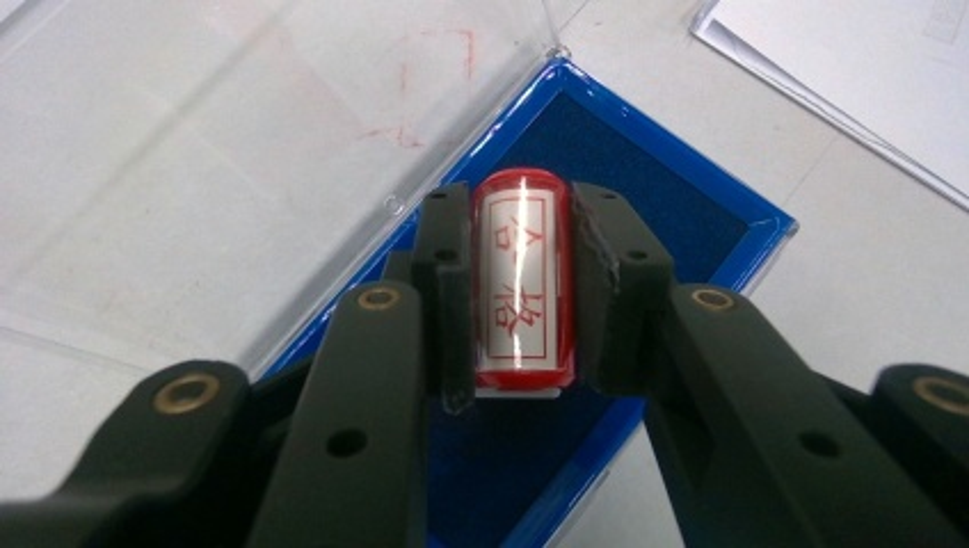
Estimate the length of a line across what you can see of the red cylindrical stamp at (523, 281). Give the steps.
True span: about 4.7 cm
Edges: (520, 169), (526, 388)
Span in pixels = sqrt((526 - 520)^2 + (388 - 169)^2) = 219 px
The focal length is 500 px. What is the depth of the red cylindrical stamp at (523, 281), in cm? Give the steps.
Depth = focal length * true span / span in pixels = 500 * 4.7 / 219 = 10.7 cm
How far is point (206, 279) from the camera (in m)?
0.156
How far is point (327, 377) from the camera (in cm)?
6.4
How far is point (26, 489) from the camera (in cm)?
14.5
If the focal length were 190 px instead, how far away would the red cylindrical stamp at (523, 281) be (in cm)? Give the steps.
Depth = focal length * true span / span in pixels = 190 * 4.7 / 219 = 4.1 cm
